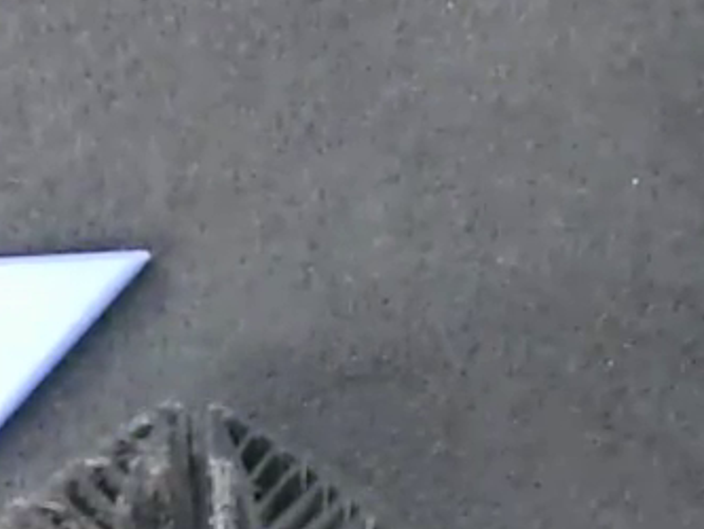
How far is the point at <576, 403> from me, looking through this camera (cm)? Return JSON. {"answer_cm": 15.3}
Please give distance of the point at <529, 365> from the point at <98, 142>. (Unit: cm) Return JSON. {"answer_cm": 7.4}
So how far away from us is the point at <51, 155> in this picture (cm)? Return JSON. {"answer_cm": 13.7}
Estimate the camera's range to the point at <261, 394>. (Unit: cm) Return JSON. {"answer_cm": 14.3}
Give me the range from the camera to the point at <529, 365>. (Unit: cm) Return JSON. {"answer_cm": 15.1}
